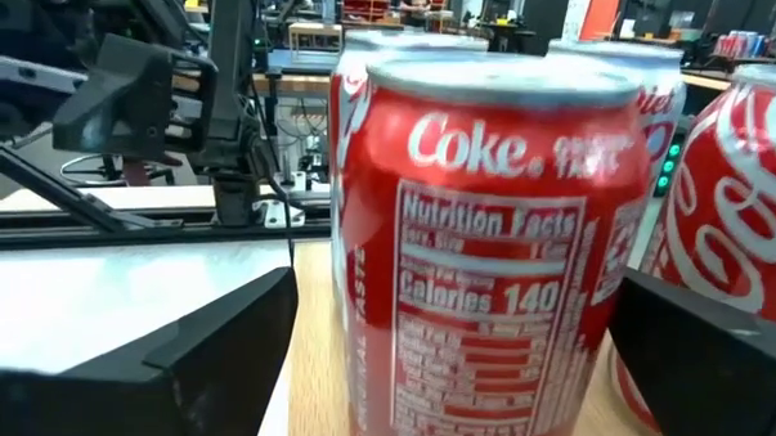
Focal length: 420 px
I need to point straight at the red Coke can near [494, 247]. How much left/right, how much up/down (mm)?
Move 4 mm right and 27 mm up.
